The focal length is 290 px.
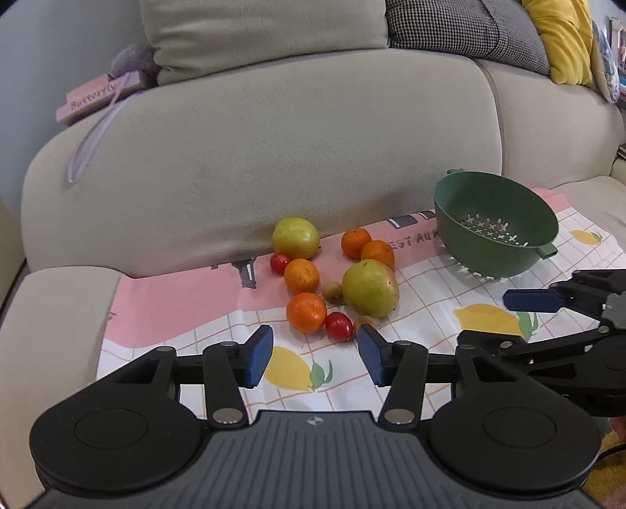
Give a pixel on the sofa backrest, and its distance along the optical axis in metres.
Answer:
[254, 156], 0.405 metres

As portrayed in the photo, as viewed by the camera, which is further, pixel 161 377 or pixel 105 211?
pixel 105 211

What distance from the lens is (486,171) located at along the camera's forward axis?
0.50 meters

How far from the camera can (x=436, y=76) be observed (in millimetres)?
426

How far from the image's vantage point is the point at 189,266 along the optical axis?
445 millimetres

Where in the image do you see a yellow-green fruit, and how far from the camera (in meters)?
[295,238], 0.415 meters

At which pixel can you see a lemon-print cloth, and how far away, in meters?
(426, 317), 0.326 meters

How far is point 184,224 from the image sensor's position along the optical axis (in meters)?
0.42

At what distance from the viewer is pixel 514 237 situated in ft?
1.34

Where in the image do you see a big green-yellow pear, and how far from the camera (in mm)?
(370, 287), 319 mm

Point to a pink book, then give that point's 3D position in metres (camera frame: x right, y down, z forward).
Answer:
[99, 98], at (-0.389, -0.295, 0.357)

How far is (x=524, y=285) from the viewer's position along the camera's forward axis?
1.118 feet

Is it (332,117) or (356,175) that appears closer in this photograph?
(332,117)

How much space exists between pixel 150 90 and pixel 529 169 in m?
0.81

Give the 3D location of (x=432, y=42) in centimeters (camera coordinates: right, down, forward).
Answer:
(23.6, -43.9, 43.0)

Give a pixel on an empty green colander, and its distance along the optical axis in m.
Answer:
(495,223), 0.438 m

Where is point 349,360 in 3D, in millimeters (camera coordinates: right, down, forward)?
(37, 108, 306)

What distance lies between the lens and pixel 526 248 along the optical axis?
0.27 m

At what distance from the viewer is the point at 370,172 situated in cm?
45.1

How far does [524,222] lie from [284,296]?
0.40m

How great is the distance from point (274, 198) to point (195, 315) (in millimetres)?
206

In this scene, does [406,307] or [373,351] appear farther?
[406,307]

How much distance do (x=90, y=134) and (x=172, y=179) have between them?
185 mm
